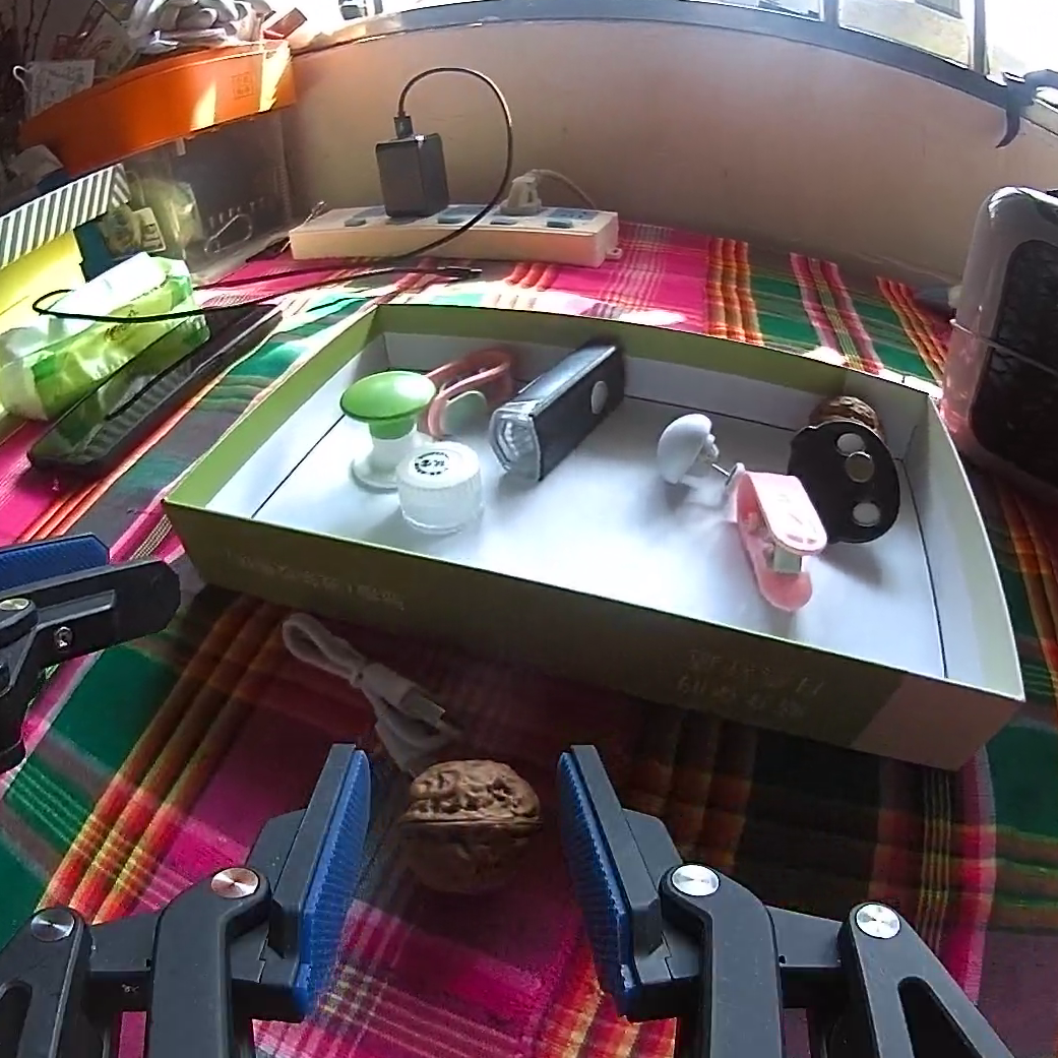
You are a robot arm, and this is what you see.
**Which direction in the image, down or up, should the walnut at (x=470, y=820) be moved toward the box at (x=600, y=572)?**
Up.

**Does the walnut at (x=470, y=820) measure narrower than 42 mm? True or false?**
True.

**Does sliding the walnut at (x=470, y=820) across to the box at (x=600, y=572) bring it closer to the camera or take it farther from the camera?**
Farther.

